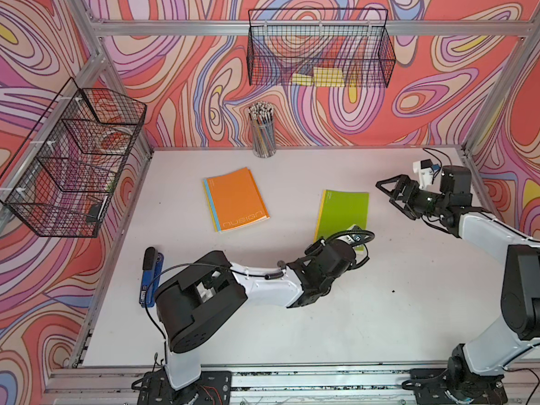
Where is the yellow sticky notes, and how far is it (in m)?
(329, 78), 0.841 m
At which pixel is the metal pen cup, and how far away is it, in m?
(263, 123), 1.090 m
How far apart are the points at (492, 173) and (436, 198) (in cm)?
47.6
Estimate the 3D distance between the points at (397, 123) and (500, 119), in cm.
31.7
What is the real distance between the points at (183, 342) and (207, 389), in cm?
37.1
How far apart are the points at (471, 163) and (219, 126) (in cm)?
93.1
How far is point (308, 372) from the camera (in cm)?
78.1
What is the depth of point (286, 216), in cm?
103.0
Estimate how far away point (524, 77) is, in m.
0.977
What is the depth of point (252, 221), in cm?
99.7
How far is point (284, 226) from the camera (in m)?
0.997
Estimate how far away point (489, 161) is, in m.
1.155
